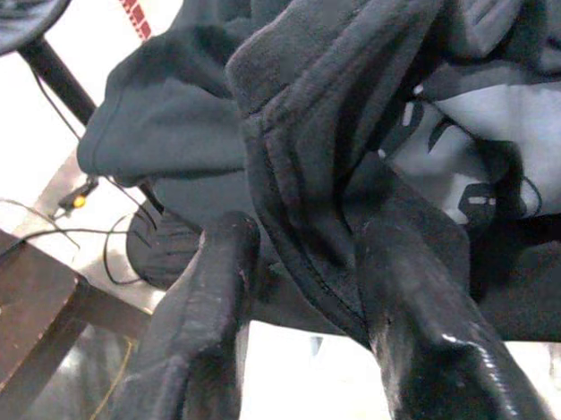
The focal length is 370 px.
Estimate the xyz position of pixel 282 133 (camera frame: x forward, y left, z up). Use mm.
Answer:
(83, 0, 17)

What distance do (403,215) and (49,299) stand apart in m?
0.440

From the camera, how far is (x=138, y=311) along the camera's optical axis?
58.1 centimetres

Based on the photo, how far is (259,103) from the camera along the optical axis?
0.083 meters

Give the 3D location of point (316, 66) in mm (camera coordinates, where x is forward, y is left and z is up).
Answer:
(80, -8, 32)

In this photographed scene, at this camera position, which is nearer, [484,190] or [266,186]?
[266,186]

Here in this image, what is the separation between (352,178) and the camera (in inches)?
4.38

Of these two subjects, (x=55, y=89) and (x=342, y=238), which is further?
(x=55, y=89)

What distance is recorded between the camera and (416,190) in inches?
4.76

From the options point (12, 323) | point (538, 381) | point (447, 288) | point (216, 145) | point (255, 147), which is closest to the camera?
point (447, 288)

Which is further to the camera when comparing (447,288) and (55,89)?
(55,89)

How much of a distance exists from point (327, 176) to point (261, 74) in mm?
32

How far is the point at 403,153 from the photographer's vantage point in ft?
0.414

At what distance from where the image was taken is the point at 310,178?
0.093m

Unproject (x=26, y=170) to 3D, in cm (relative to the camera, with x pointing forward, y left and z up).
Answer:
(86.1, 60.0, 9.4)

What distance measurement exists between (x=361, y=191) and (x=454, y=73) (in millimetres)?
51

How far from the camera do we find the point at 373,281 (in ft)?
0.255

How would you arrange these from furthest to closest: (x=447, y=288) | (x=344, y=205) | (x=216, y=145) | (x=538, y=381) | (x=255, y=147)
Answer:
(x=538, y=381), (x=216, y=145), (x=344, y=205), (x=255, y=147), (x=447, y=288)

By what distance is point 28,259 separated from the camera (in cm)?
44.9

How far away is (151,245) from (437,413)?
79.4 centimetres

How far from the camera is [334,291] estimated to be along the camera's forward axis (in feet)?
0.330

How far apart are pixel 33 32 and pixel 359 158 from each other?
0.371m

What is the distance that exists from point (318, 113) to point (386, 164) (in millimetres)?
43
